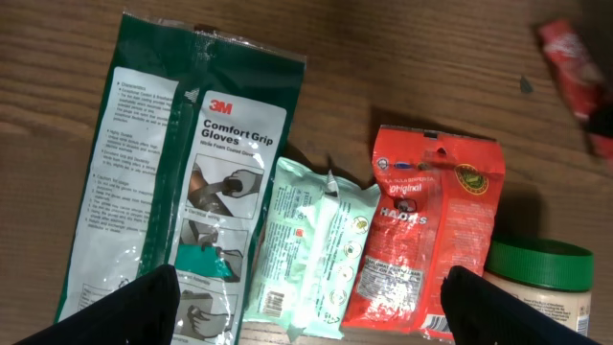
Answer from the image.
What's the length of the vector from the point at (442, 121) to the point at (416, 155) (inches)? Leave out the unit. 1.9
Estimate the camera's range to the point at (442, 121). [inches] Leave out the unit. 10.1
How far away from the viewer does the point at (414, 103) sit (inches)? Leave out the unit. 10.0
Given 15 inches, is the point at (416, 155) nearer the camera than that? yes
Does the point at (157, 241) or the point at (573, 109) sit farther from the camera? point at (573, 109)
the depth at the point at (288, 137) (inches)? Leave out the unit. 9.6
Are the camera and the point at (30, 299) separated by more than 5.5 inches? yes
